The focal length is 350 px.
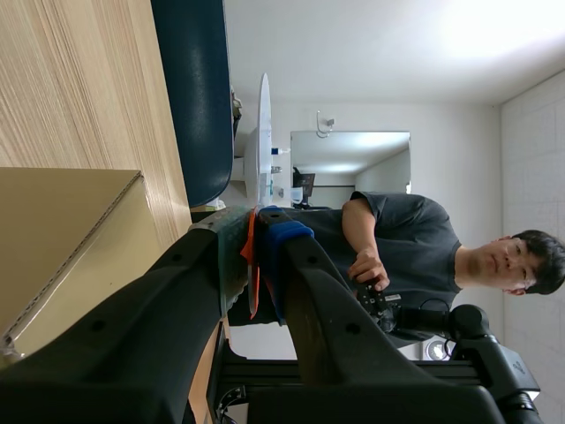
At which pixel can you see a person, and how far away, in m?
[415, 248], 1.077 m

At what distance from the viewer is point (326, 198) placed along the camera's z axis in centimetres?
323.9

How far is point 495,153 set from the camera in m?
2.704

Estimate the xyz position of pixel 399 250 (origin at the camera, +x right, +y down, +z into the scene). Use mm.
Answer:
(348, 126, 1077)

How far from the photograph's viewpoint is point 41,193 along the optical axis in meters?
0.149

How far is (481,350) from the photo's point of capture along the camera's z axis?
0.857 metres

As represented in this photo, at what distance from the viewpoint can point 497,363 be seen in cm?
82.1

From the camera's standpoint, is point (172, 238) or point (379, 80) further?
point (379, 80)

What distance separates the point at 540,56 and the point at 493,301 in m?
1.766

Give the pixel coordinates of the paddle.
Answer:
[253, 284]

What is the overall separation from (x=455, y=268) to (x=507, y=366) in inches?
13.11

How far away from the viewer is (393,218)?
107.5 cm

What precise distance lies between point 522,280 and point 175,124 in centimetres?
100.6

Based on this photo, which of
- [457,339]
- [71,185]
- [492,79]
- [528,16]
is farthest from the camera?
[492,79]

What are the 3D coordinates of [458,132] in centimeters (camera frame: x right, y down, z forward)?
(135.6, -62.0, 272.4)

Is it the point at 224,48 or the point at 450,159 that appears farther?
the point at 450,159

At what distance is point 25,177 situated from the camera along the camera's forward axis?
0.159 metres

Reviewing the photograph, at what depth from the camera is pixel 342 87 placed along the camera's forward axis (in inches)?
97.58

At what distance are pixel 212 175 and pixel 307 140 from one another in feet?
7.721
